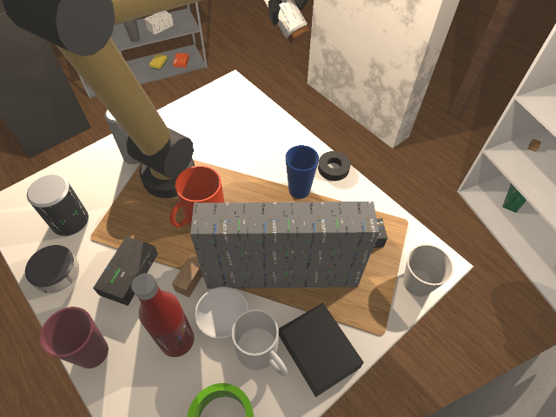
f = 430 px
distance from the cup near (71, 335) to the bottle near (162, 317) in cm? about 21.2 centimeters
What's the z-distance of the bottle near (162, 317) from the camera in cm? about 60.7 centimeters
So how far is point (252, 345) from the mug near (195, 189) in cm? about 33.4 centimeters
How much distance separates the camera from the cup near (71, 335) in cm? about 70.9 centimeters
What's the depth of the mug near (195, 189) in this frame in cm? about 88.9 centimeters
